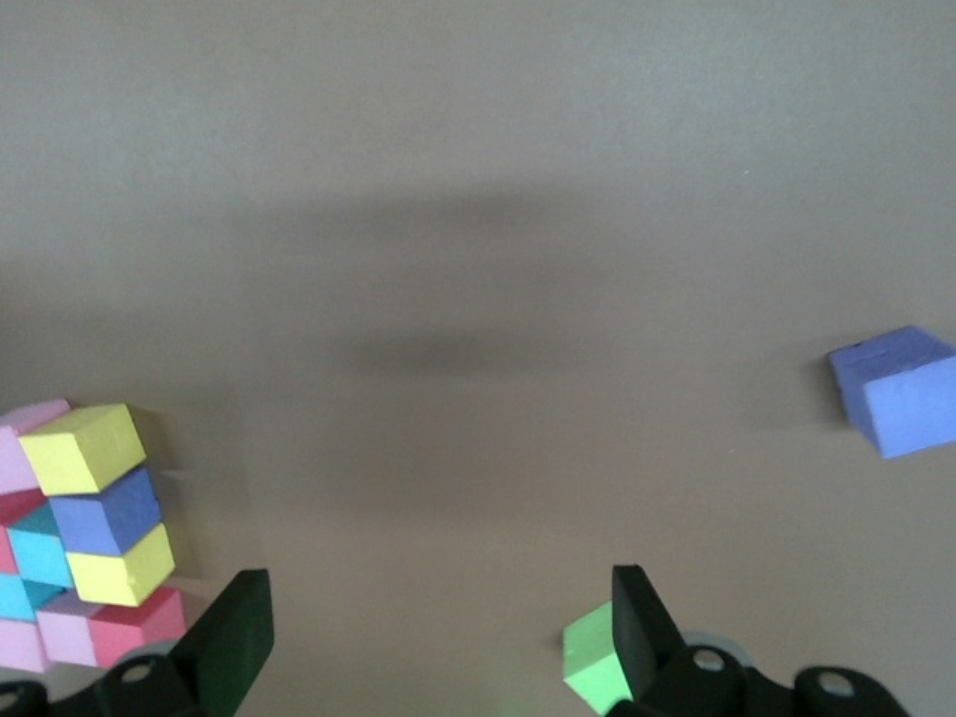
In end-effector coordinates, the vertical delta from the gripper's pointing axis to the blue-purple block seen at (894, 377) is 2.6 centimetres up.
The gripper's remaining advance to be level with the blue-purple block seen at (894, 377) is 20.3 centimetres.
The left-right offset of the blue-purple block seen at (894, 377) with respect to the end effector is 27.6 centimetres right.
